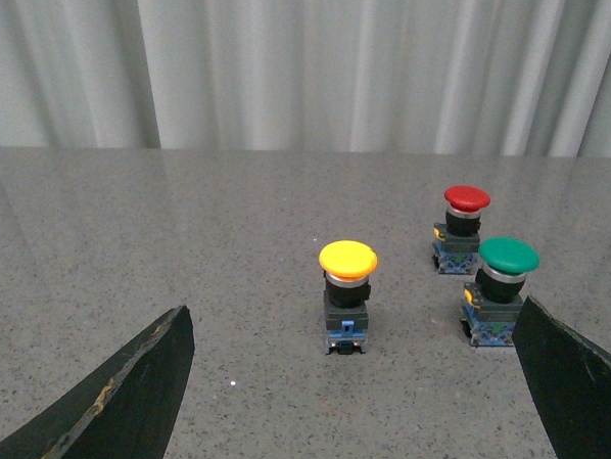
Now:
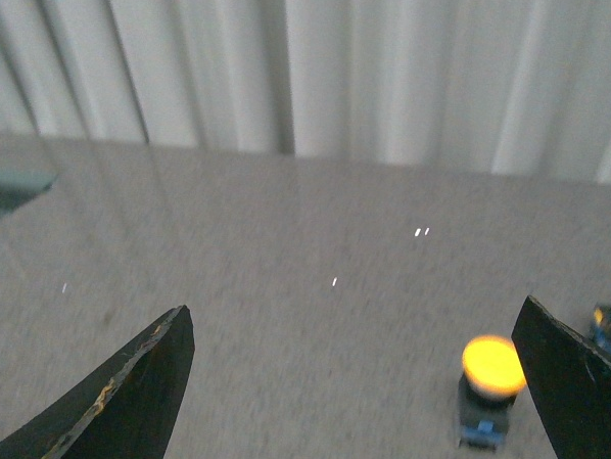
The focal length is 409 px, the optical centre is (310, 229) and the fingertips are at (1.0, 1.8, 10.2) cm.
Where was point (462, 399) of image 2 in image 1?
[326, 307]
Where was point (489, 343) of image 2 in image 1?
[343, 242]
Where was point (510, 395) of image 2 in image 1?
[365, 280]
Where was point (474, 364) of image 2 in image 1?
[330, 259]
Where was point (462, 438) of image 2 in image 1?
[331, 346]
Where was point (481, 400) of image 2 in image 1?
[340, 296]
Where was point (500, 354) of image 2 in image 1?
[353, 247]
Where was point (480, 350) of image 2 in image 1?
[335, 247]
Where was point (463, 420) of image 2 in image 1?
[328, 326]
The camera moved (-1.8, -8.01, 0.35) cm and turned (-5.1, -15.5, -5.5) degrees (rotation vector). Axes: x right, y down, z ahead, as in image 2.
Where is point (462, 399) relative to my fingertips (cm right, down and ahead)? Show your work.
In image 1: (326, 307)
Lens distortion: small
Without the rotation = (326, 307) rotated by (5.1, 15.5, 5.5) degrees = (433, 279)
Shift in y = 279 - 399 = -120 px
Pixels from centre = 279 - 229 = 50 px
Depth = (focal length * move down - pixels from centre * move ahead) / shift = (409 * (-8.01) - 50 * 0.35) / (-120) = (-3276.09 - 17.5) / (-120) = -3293.59 / (-120) = 27.4 cm
Right of the camera = (x - centre x) * depth / focal length = (462 - 310) * 27.4 / 409 = 10.2 cm
Down from the camera = (y - centre y) * depth / focal length = (399 - 229) * 27.4 / 409 = 11.4 cm
Offset = (right, down, depth) - fingertips = (10.2, 11.4, 27.4) - (1.0, 1.8, 10.2) = (9.2, 9.6, 17.2) cm
Is that point where the fingertips would close? no
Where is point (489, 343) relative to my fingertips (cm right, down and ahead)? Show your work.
In image 1: (343, 242)
Lens distortion: small
Without the rotation = (343, 242) rotated by (5.1, 15.5, 5.5) degrees = (460, 214)
Shift in y = 214 - 343 = -129 px
Pixels from centre = 214 - 229 = -15 px
Depth = (focal length * move down - pixels from centre * move ahead) / shift = (409 * (-8.01) - (-15) * 0.35) / (-129) = (-3276.09 - (-5.25)) / (-129) = -3270.84 / (-129) = 25.4 cm
Right of the camera = (x - centre x) * depth / focal length = (489 - 310) * 25.4 / 409 = 11.1 cm
Down from the camera = (y - centre y) * depth / focal length = (343 - 229) * 25.4 / 409 = 7.1 cm
Offset = (right, down, depth) - fingertips = (11.1, 7.1, 25.4) - (1.0, 1.8, 10.2) = (10.1, 5.3, 15.2) cm
Is that point where the fingertips would close? no
